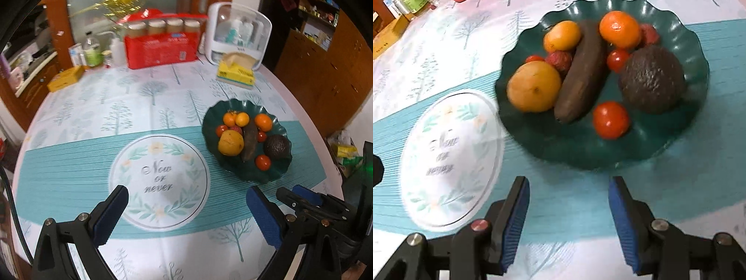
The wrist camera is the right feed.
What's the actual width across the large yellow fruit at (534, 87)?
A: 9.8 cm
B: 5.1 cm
B

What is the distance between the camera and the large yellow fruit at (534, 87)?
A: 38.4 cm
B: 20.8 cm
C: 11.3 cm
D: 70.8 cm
B

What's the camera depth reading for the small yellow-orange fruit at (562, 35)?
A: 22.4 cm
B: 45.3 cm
A

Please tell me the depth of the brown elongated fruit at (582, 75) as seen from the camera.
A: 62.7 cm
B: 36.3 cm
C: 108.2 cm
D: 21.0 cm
D

